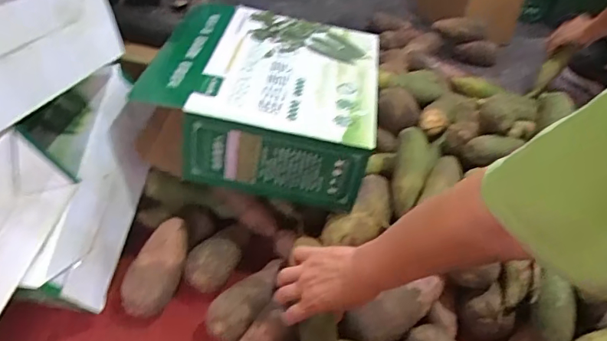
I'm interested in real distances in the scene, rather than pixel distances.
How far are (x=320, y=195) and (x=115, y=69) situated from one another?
1.220 ft

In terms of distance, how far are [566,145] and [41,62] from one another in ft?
1.82

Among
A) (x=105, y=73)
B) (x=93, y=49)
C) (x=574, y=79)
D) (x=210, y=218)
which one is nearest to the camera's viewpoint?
(x=93, y=49)

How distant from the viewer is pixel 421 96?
3.389 feet

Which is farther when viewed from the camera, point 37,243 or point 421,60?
point 421,60

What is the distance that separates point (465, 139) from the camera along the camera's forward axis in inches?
34.51

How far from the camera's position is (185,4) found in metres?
1.13

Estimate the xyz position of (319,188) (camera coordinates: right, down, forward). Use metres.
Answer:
(0.023, 0.027, 0.742)

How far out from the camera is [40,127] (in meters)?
0.72

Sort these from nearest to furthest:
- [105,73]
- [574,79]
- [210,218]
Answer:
[105,73] → [210,218] → [574,79]

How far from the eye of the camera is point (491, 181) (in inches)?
14.01

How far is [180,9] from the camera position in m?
1.13

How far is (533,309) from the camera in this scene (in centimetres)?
68.3

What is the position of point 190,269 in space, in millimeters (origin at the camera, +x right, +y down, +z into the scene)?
(-176, 154, 769)

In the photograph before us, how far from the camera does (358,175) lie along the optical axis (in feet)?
2.43

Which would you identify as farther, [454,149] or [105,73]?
[454,149]

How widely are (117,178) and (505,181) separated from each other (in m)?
0.61

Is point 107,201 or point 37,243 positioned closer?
point 37,243

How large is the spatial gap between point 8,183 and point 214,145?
27.1 centimetres

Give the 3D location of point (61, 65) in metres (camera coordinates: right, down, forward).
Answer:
(-0.304, -0.132, 0.610)

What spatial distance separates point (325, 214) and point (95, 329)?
0.41 metres

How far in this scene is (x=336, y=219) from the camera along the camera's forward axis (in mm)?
790

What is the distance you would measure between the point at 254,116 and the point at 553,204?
18.16 inches
